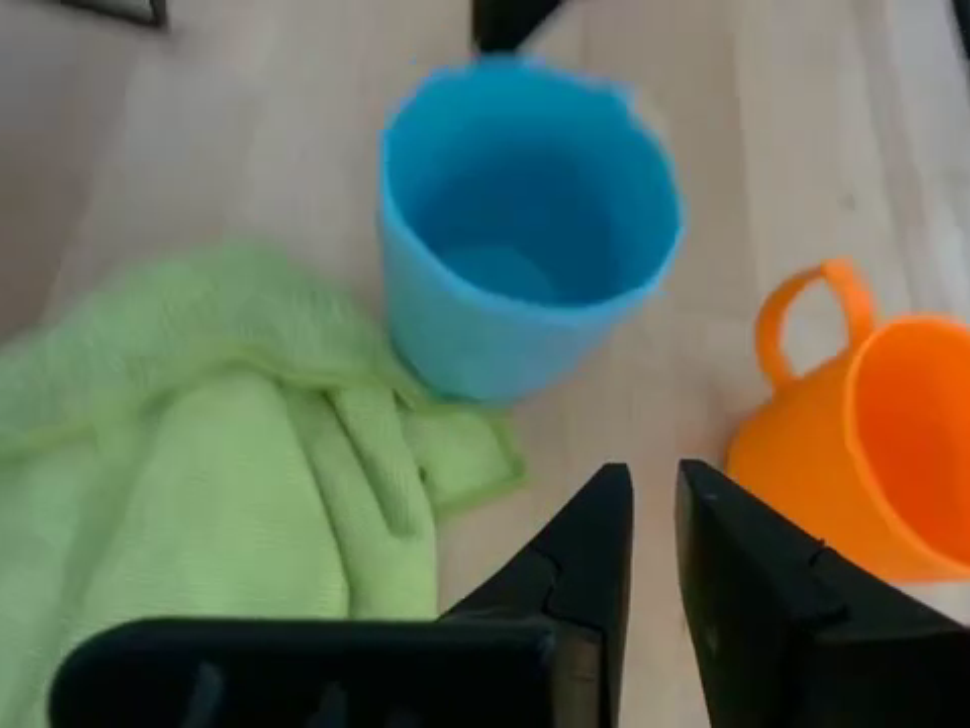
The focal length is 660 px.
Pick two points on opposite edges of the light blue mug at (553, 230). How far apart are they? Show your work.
True size ≈ 8.4 cm
Endpoints: (382, 230), (682, 230)
Size in pixels = 682 − 382 = 300 px
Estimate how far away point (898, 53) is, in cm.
43.4
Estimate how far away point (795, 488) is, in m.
0.22
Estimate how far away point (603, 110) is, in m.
0.20
